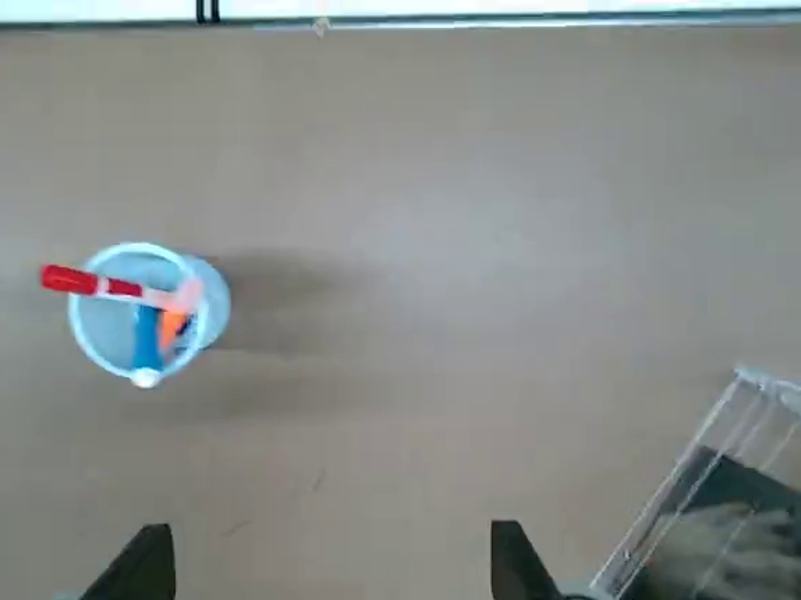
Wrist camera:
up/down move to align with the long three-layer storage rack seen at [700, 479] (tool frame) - down by 4 in
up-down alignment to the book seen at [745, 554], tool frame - down by 5 in
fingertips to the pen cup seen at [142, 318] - 11 in
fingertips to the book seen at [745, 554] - 16 in
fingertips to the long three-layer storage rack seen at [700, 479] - 17 in
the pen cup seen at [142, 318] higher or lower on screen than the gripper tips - higher
